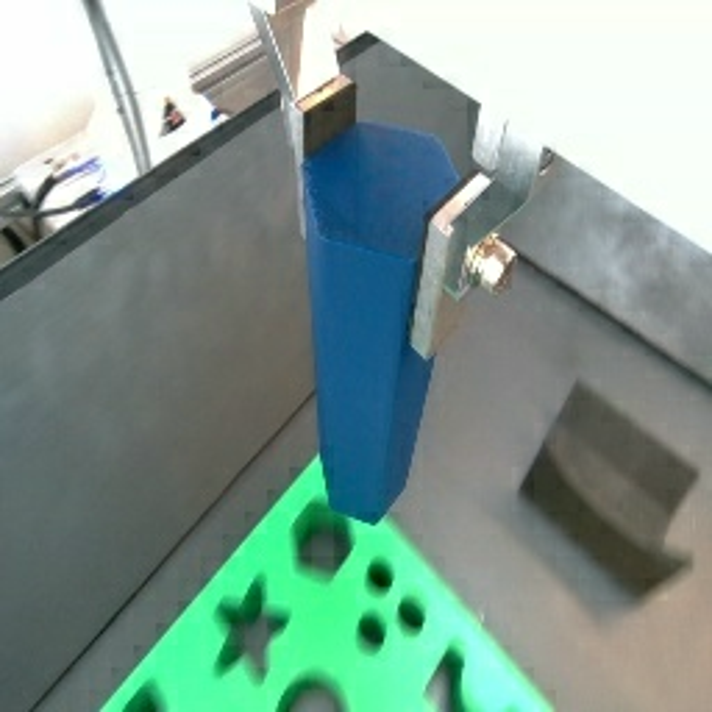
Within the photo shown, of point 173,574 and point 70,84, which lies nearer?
point 173,574

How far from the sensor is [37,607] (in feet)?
1.112

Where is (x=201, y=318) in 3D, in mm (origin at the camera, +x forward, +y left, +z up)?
(408, 137, 29)

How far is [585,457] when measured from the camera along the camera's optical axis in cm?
43.7

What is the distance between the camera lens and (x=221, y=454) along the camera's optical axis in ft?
1.378

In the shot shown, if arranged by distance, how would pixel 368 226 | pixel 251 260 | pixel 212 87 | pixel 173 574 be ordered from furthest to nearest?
pixel 212 87, pixel 251 260, pixel 173 574, pixel 368 226

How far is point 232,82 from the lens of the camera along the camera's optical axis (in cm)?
88.9

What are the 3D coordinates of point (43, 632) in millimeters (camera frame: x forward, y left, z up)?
(342, 241, -163)

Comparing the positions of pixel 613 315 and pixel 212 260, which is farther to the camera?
pixel 613 315

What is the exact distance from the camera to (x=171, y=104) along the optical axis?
20.59 inches

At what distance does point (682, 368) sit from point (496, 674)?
372 millimetres

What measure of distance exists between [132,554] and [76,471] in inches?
2.86

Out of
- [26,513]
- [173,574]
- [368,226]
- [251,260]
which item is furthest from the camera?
[251,260]

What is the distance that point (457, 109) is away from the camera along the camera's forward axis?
1.928 ft

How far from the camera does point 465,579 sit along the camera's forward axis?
388 millimetres

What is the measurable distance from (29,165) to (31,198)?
2.96 inches

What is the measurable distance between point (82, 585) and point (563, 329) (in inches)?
21.08

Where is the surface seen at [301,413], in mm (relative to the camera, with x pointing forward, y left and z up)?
(470, 49, -43)

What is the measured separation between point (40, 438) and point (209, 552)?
156mm

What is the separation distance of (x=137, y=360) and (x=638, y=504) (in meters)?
0.474

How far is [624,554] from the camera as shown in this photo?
362 mm

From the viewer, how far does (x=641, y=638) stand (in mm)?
365
